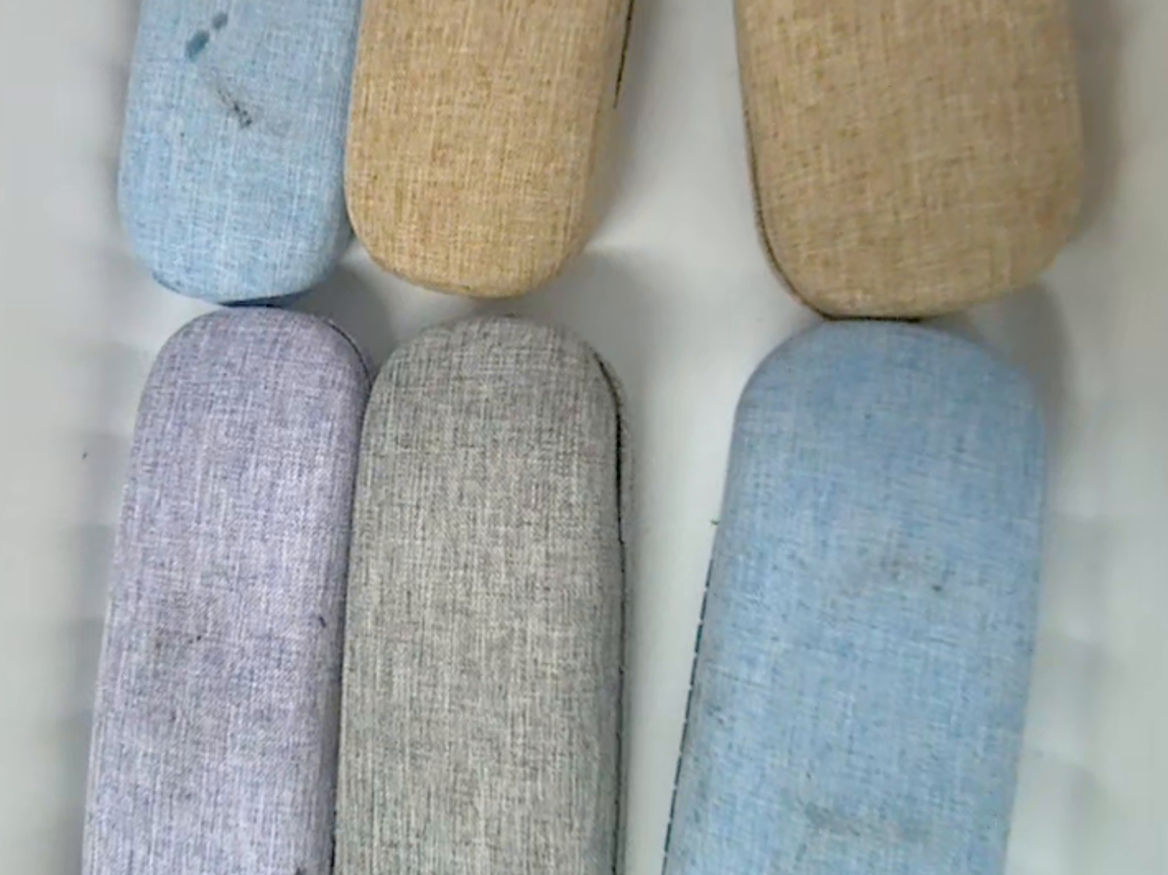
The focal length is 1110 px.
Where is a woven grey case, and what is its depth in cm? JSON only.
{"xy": [482, 574], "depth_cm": 22.6}
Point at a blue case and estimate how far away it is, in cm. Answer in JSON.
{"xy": [231, 170], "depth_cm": 26.0}
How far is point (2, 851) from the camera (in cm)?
25.3
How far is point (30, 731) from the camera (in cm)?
26.1
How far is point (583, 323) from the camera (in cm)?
26.1
